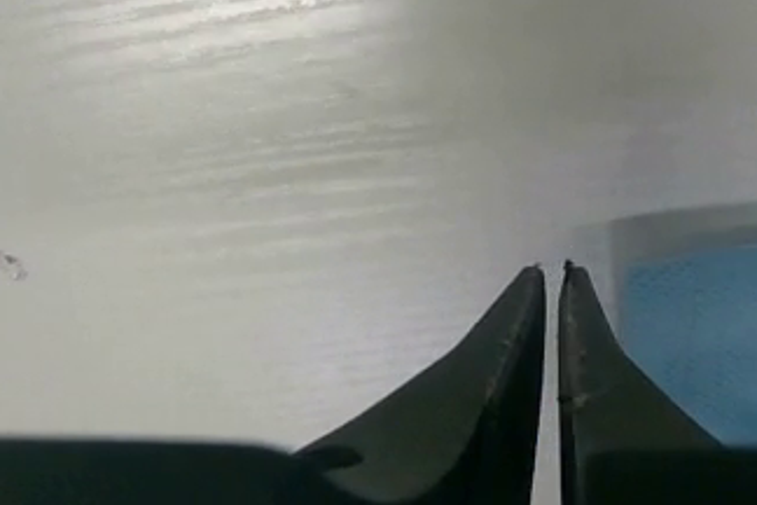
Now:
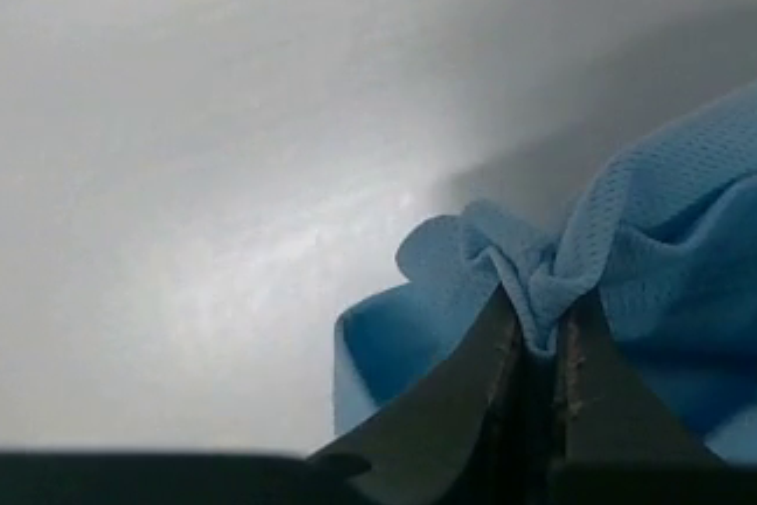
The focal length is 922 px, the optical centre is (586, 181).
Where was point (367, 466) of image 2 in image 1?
on the gripper
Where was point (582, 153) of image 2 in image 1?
out of view
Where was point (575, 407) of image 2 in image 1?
on the gripper
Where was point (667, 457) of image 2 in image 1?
on the gripper
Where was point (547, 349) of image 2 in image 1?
on the gripper
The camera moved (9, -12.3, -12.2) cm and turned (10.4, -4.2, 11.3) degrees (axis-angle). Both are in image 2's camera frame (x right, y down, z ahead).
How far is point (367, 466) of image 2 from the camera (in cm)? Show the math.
Match in image 1: it moves with the camera, so can't triangulate
Depth ≈ 7.2 cm
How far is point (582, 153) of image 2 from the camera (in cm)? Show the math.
Match in image 1: out of view, so can't triangulate
Depth ≈ 28.6 cm
